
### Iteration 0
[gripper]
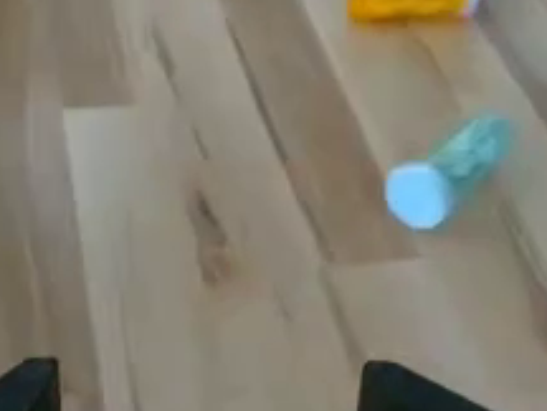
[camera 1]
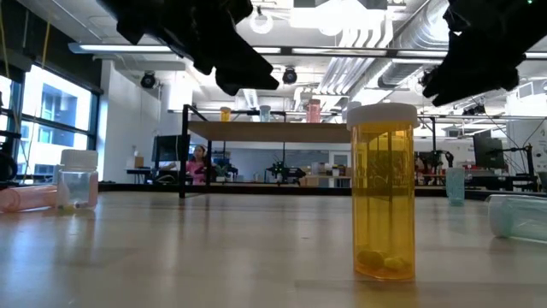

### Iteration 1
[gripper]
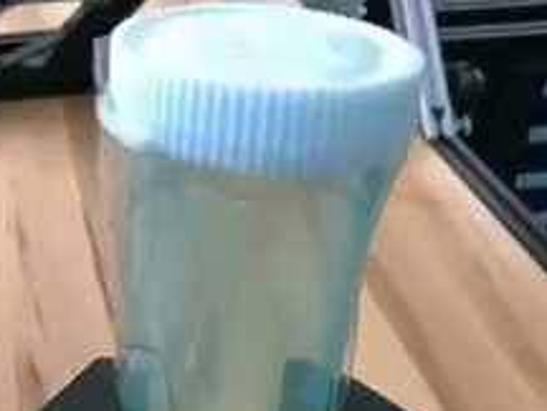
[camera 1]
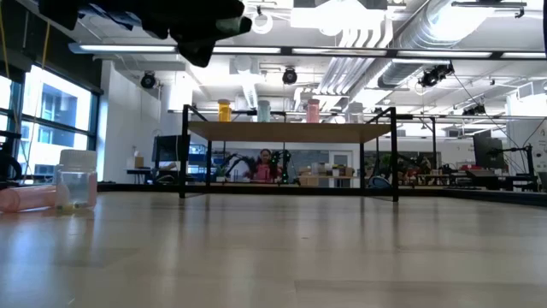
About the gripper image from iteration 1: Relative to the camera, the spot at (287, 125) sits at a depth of 2.7 inches.
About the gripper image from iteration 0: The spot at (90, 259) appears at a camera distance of 12.2 inches.
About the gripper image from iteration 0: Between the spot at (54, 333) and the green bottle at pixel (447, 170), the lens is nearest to the spot at (54, 333).
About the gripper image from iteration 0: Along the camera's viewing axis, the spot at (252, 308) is 12.1 inches out.
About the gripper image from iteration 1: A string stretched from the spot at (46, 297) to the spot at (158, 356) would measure 12.8 inches.
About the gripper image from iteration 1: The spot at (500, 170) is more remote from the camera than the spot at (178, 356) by 24.9 inches.
